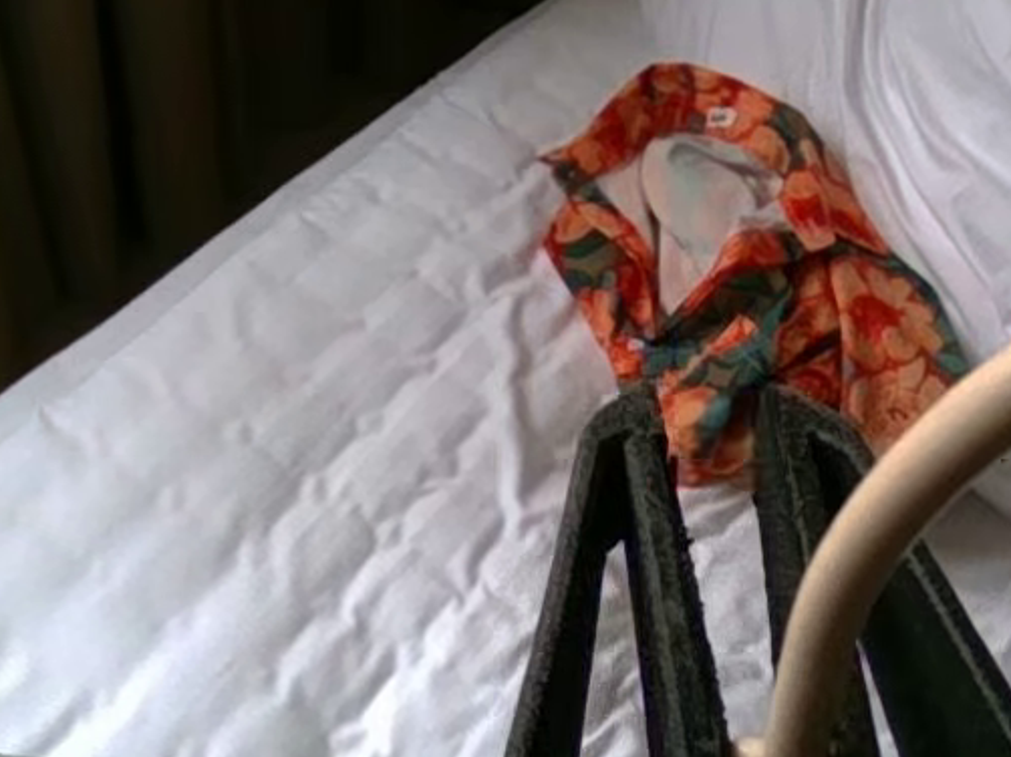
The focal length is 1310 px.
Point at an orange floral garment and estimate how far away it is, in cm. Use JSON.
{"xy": [806, 317], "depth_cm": 90.0}
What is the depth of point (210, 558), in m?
0.822
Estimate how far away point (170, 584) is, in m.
0.807
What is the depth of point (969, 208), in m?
0.925
